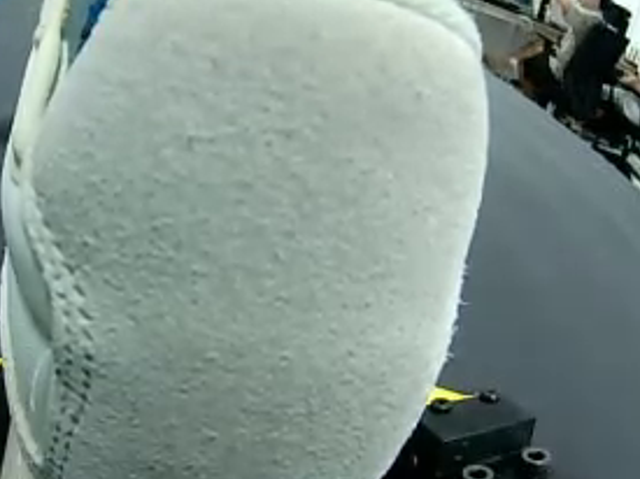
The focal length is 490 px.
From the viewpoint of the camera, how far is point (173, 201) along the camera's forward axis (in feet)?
0.155

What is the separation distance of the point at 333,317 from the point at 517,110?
0.538 metres

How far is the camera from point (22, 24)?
35.3cm

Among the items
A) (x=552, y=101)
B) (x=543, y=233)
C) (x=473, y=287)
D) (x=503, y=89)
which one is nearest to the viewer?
(x=473, y=287)

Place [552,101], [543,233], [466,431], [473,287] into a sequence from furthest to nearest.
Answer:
[552,101] > [543,233] > [473,287] > [466,431]

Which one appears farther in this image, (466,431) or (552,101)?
(552,101)

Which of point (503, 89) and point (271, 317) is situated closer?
point (271, 317)

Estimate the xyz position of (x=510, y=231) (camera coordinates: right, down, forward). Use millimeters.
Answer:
(114, -2, 276)

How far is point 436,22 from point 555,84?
353.5 cm

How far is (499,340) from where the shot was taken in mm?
197

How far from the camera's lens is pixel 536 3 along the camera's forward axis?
3355mm

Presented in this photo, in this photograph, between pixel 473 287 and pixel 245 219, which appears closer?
pixel 245 219

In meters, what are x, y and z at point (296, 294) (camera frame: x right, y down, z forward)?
(-0.002, 0.006, 0.052)

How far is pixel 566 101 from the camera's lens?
9.755 ft

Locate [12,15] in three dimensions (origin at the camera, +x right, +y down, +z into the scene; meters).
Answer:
(-0.286, -0.217, 0.368)

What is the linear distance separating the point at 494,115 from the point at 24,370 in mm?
486

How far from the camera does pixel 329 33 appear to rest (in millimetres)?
47

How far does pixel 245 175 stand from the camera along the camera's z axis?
0.048m

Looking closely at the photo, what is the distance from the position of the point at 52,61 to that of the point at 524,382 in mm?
192

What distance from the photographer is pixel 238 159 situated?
0.047 m

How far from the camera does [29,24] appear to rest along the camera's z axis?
1.159ft

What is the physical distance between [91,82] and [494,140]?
1.326ft

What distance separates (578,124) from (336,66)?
372.4 cm
